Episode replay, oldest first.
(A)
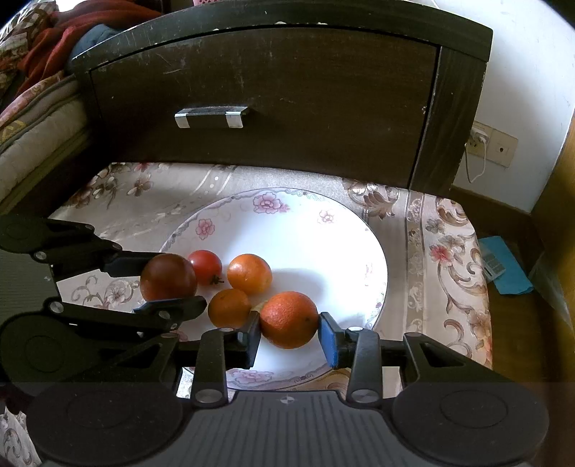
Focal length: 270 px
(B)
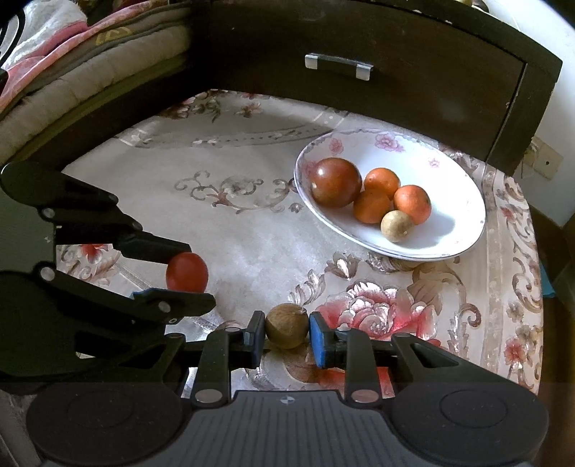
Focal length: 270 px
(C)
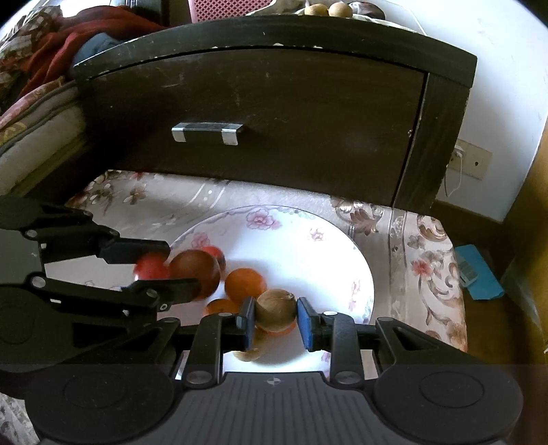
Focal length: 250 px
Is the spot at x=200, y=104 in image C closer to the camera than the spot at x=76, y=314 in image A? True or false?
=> False.
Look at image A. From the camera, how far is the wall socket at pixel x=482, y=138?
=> 484mm.
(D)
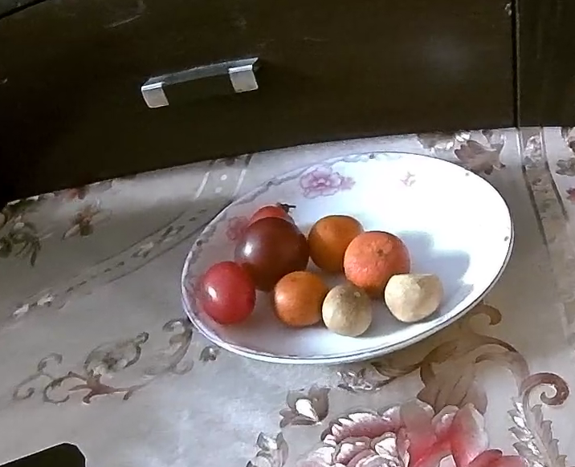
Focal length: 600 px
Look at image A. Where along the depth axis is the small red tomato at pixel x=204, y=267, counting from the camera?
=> 203mm.
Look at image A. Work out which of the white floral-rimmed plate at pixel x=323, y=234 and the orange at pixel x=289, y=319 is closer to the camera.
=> The orange.
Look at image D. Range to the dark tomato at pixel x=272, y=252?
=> 323mm.
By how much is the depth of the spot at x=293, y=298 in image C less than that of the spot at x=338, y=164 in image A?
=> 130mm.
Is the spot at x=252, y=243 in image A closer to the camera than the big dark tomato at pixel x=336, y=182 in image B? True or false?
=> False.
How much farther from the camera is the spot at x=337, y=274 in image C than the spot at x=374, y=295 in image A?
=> 40mm.
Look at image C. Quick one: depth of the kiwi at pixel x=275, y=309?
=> 137mm.
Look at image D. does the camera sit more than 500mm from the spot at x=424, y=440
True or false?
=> False.
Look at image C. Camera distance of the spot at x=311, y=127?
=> 245mm.
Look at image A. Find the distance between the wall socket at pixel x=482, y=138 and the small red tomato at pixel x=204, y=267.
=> 678mm.
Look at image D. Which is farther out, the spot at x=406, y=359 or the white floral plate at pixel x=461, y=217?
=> The white floral plate at pixel x=461, y=217.
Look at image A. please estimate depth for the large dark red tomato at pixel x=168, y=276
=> 162mm.
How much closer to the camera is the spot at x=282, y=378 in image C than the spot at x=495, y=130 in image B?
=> 183mm.
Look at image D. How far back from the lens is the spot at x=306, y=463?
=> 252mm.
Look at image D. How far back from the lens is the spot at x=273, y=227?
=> 328mm.
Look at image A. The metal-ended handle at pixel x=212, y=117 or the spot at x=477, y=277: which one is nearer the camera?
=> The spot at x=477, y=277.
